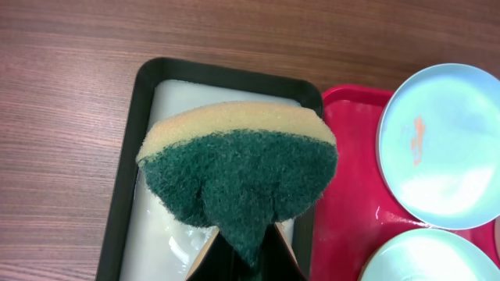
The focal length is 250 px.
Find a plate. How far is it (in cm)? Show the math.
Location: (438, 139)
Endpoints: (438, 65), (438, 226)
Apparent size = 226 − 65 = 161 px
True size ≈ 18.1 cm
Distance = focal length × true size ÷ apparent size = 250 × 18.1 ÷ 161 = 28.1 cm
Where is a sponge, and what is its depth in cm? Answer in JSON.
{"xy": [237, 159], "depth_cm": 6.5}
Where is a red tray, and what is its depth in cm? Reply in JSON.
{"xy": [362, 218], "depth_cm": 28.4}
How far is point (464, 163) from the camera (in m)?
0.300
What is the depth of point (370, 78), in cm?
31.4
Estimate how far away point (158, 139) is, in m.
0.065
